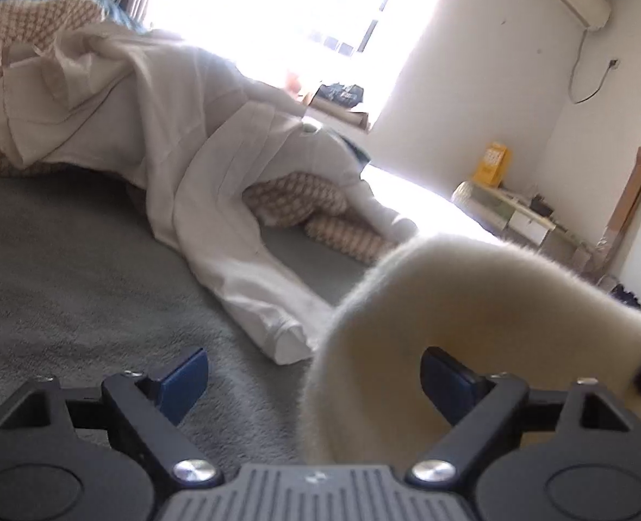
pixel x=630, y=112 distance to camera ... 71 in
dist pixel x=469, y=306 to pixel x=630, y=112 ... 104 in
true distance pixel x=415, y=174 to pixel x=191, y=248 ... 88 in
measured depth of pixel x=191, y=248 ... 12 in
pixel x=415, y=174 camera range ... 94 in
